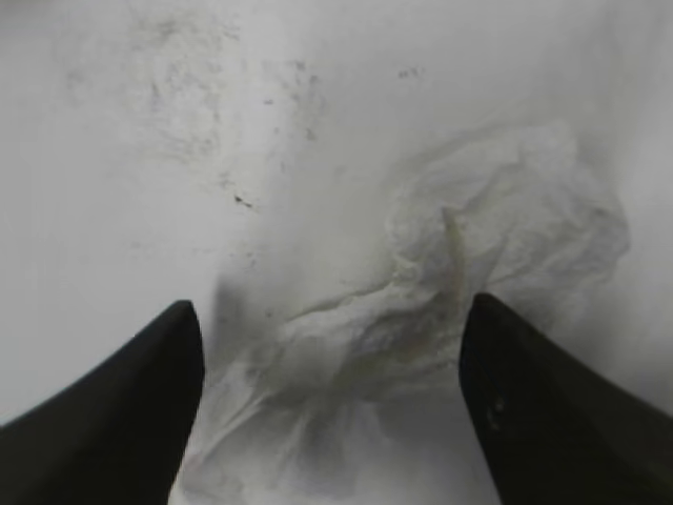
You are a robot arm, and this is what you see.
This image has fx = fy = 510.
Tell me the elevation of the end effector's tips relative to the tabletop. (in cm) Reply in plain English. The drop is 2.1 centimetres.
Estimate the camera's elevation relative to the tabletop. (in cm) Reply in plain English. It's 13.3 centimetres up.
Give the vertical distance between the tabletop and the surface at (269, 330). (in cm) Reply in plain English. It's 0.0 centimetres up.
